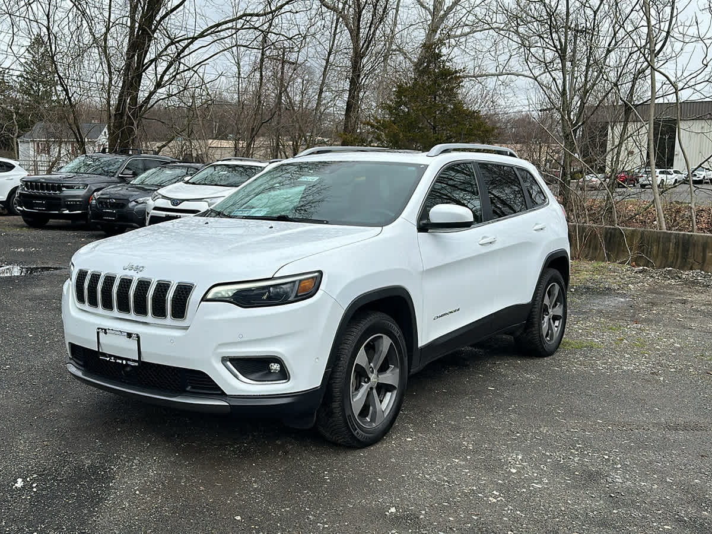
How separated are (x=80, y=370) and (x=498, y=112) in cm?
2808

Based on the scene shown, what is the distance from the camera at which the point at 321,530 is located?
332 cm

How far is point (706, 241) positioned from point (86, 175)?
12.1 metres

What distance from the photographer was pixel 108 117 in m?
22.9

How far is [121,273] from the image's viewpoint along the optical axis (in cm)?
389

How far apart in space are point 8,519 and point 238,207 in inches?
106

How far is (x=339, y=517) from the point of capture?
3.45 metres

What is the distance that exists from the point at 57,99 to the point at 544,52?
15.3m

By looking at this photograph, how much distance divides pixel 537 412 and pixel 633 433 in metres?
0.60

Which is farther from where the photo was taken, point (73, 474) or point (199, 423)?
point (199, 423)

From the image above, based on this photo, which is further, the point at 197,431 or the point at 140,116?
the point at 140,116

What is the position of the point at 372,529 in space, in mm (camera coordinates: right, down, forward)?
(74, 1175, 3348)

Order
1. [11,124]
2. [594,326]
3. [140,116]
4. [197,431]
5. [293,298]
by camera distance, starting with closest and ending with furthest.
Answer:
[293,298] → [197,431] → [594,326] → [140,116] → [11,124]

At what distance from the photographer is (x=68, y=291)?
421cm

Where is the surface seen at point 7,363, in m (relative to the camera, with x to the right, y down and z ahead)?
(-2.67, 0.74, 5.56)

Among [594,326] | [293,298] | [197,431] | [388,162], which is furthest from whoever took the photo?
[594,326]

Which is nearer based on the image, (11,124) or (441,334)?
(441,334)

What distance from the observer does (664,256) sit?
1237cm

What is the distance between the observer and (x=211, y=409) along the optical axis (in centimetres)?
366

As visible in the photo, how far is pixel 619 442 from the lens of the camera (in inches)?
180

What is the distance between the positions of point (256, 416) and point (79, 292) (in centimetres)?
126

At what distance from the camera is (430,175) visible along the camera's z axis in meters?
5.06

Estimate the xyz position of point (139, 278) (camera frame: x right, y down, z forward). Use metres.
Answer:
(-1.13, 0.06, 3.81)
